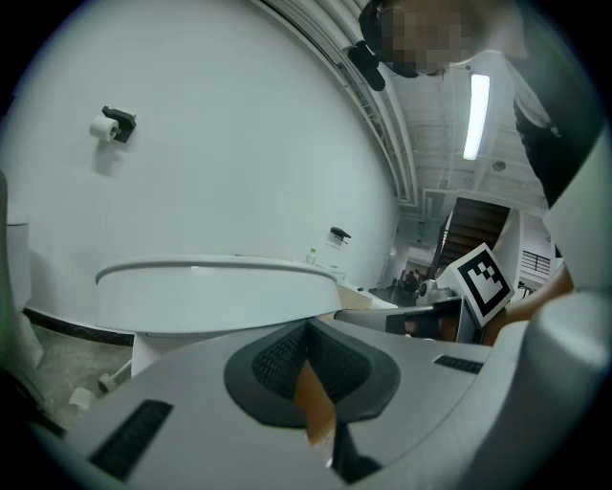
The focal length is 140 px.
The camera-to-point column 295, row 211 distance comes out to 105.6 centimetres.
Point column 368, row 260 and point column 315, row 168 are 189.6 centimetres apart.
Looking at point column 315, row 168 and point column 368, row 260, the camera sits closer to point column 315, row 168.
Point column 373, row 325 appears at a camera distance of 12.6 centimetres.
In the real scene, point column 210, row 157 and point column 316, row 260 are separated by 114.0 centimetres, point to point.
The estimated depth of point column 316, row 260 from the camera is 136.5 centimetres.
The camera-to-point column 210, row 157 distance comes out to 58.6 centimetres.
